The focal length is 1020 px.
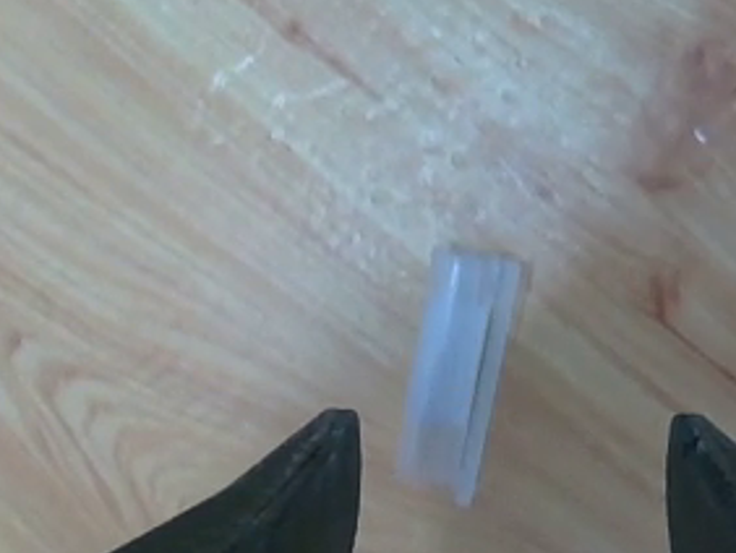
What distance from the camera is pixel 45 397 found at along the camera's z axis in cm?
20.4

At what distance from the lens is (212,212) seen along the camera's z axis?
0.186m

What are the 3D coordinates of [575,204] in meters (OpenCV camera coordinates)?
(0.034, -0.012, 0.164)

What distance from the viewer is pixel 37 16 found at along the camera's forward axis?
0.192m

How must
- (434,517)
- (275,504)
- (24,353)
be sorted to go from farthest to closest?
(24,353) → (434,517) → (275,504)

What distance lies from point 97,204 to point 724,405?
0.384 ft

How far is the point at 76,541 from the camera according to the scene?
207 mm

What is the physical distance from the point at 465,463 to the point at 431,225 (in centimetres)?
4.2

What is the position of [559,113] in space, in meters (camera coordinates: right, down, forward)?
(0.031, -0.026, 0.163)

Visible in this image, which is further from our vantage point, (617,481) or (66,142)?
(66,142)

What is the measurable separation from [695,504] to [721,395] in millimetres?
44

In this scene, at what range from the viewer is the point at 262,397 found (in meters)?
0.189

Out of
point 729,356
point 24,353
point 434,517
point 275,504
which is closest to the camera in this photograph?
point 275,504

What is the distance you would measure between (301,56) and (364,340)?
5.0 cm

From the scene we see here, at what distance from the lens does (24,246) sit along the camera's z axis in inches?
7.88

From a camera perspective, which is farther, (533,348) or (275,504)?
(533,348)

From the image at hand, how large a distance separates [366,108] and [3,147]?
0.232 feet

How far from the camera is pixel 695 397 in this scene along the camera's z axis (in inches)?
6.39

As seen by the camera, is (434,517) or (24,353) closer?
(434,517)

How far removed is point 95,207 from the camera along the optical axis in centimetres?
19.4

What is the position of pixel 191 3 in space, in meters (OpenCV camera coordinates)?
(-0.030, -0.047, 0.182)

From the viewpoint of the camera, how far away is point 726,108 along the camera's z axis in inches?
6.07
